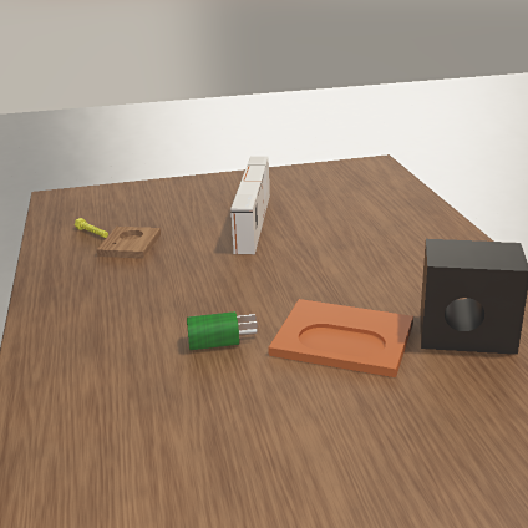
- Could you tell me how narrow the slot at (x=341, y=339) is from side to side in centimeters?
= 4.3
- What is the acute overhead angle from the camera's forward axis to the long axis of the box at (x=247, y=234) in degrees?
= 7
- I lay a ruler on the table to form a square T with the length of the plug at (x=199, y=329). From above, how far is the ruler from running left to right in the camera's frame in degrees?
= 83
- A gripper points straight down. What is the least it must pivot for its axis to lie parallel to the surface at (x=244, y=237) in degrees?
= 0
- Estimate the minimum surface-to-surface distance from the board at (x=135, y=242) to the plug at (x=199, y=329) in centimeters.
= 17.9
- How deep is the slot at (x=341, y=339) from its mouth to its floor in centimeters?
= 0.4
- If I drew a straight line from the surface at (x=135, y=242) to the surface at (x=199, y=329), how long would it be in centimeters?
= 23.5
